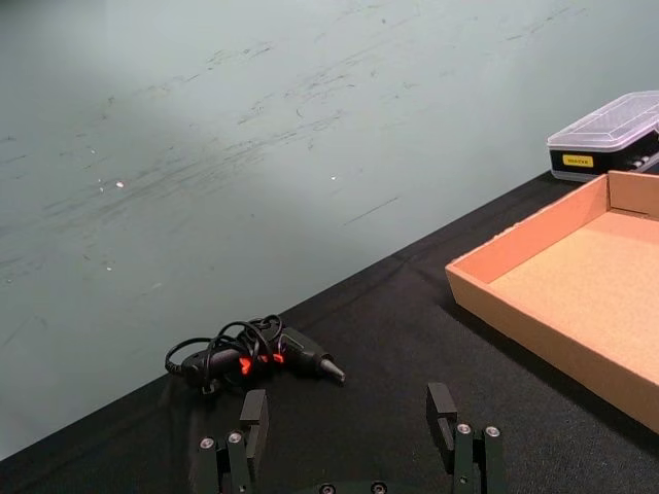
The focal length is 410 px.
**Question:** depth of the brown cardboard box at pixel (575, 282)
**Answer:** 32.5cm

